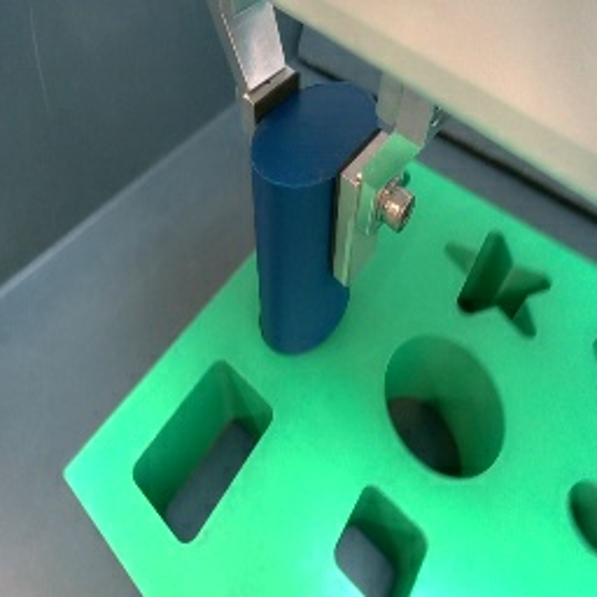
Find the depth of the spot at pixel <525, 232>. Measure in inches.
8.3
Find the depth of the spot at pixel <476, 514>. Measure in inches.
5.5
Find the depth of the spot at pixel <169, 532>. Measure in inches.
5.3
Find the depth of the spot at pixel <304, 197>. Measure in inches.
4.5
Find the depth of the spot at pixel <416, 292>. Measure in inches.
7.4
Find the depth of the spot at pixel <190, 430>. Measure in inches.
6.8
